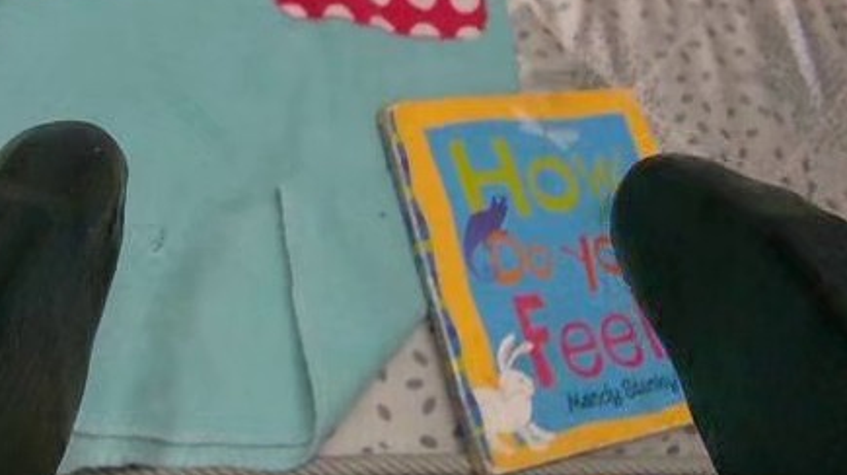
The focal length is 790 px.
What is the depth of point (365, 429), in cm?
36.1
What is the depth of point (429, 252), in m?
0.40
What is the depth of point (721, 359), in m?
0.08
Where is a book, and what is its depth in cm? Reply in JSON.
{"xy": [546, 267], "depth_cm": 41.1}
